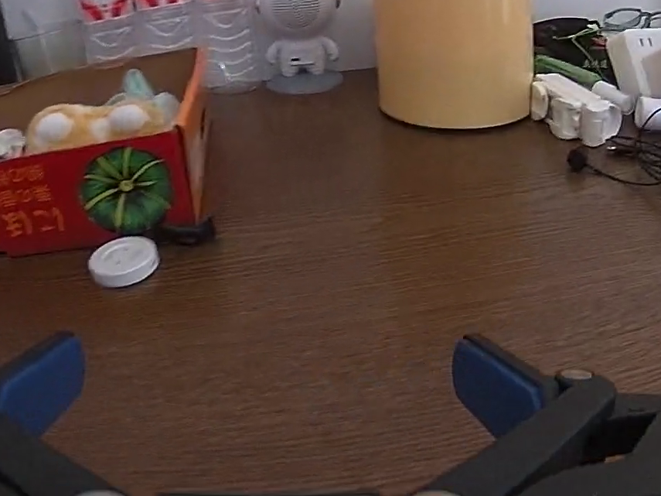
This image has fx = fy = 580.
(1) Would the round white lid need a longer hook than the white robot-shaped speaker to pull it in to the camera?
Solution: no
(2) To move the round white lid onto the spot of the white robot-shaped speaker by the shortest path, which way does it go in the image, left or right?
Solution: right
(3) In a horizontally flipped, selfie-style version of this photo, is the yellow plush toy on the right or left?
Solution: right
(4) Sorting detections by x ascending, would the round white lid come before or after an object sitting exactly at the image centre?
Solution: before
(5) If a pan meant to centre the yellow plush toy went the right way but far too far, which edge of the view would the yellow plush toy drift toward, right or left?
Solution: right
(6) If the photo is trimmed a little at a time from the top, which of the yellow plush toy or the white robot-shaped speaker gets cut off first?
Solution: the white robot-shaped speaker
